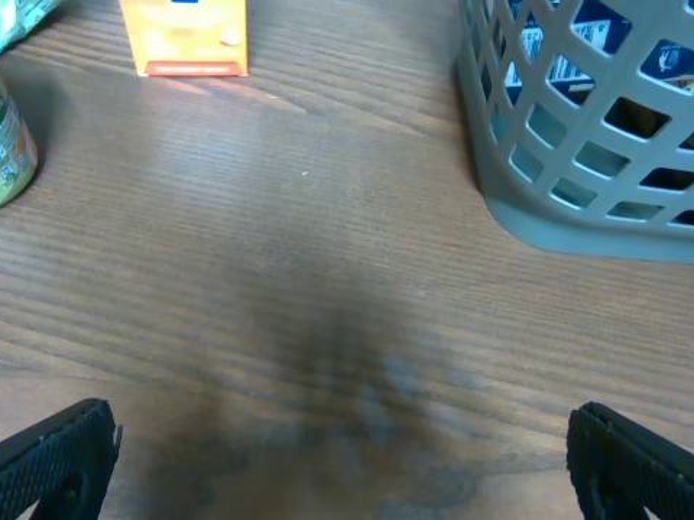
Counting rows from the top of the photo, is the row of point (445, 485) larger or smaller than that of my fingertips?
larger

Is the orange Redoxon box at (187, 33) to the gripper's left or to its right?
left

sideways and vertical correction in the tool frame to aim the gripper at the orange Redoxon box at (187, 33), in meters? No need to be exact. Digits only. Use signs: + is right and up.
-0.09, 0.07

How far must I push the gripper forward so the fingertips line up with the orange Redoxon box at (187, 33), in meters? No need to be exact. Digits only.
0.23

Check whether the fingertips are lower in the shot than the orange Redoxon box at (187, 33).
yes

